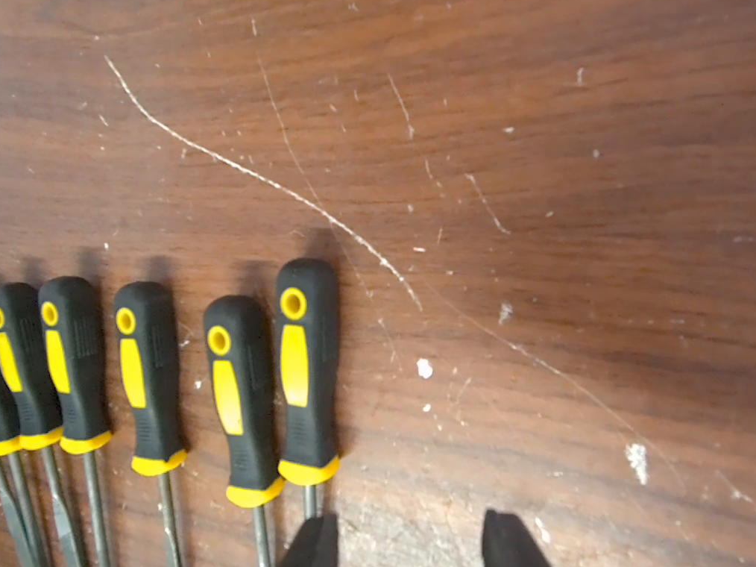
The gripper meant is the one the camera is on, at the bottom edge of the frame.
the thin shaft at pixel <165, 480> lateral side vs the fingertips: left
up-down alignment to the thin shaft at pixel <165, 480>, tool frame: down: 6 centimetres
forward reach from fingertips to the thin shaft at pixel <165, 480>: 7 centimetres
